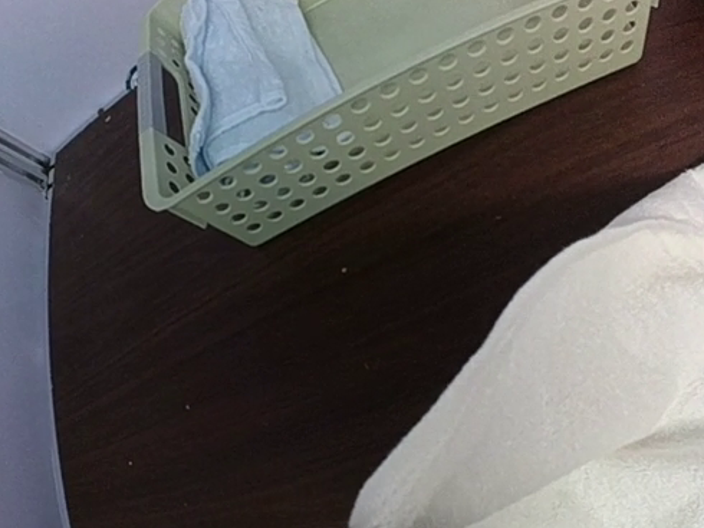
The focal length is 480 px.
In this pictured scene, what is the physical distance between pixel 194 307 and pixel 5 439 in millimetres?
232

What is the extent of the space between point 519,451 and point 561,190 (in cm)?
13.6

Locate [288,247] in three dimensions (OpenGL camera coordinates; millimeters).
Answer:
(-38, 10, -289)

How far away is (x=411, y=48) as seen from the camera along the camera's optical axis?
30.2 cm

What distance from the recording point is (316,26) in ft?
1.134

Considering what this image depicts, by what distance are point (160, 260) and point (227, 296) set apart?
0.074 metres

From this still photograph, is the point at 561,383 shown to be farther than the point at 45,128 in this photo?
No

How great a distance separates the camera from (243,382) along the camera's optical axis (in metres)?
0.270

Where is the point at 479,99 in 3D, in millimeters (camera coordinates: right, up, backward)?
(64, 85, -233)

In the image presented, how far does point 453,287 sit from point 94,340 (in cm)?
27.2

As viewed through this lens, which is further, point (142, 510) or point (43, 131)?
point (43, 131)

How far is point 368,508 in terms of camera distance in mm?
90

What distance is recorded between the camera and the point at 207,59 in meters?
0.275

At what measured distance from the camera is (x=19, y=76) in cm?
40.1

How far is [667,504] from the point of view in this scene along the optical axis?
0.507ft

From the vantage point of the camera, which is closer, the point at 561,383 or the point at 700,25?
the point at 561,383

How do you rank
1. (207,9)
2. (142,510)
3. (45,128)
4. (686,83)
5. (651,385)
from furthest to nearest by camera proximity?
1. (45,128)
2. (207,9)
3. (142,510)
4. (686,83)
5. (651,385)

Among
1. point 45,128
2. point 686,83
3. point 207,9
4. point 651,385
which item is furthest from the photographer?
point 45,128

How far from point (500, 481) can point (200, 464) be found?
0.180m

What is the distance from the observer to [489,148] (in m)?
0.259

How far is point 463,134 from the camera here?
25.8cm

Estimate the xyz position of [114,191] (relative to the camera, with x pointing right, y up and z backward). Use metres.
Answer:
(-0.206, 0.066, -0.385)

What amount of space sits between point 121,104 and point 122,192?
12.0cm
